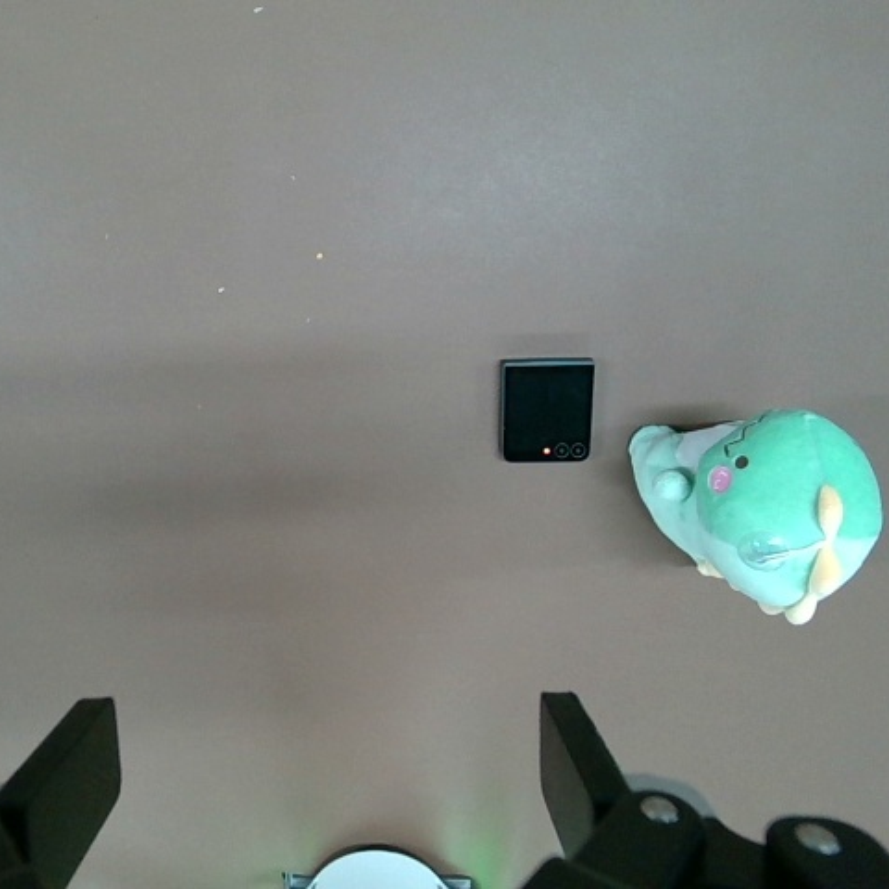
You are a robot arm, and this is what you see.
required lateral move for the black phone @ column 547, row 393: right
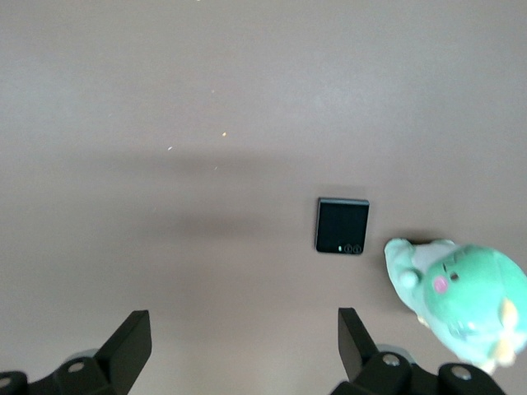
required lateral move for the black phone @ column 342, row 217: right
